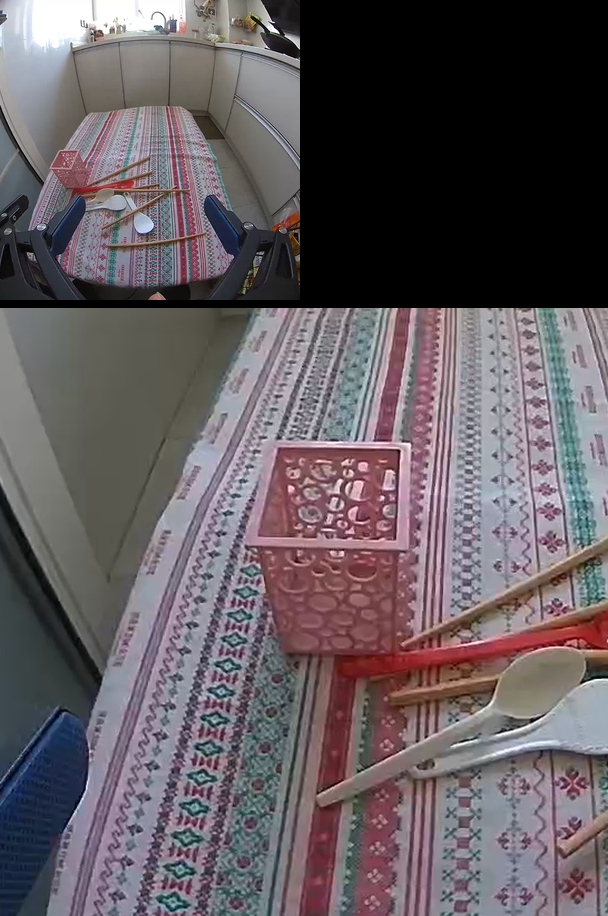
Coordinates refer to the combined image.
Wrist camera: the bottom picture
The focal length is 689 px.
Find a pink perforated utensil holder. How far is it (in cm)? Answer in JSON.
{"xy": [335, 549], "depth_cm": 32.2}
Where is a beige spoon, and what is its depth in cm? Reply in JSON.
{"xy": [534, 688], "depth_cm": 36.6}
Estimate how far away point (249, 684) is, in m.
0.381
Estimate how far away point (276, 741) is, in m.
0.355
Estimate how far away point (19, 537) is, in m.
0.438
